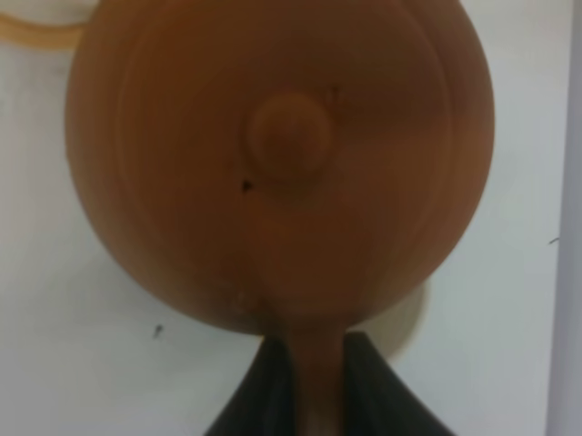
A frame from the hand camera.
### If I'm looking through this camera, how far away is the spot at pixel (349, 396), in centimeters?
approximately 9.8 cm

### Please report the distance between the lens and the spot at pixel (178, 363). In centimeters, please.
approximately 20.4 cm

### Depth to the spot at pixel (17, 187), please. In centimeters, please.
approximately 16.1 cm

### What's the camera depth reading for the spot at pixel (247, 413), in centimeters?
approximately 8.5 cm

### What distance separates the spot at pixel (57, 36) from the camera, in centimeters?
approximately 14.5 cm

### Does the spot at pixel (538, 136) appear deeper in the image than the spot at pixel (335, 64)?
yes

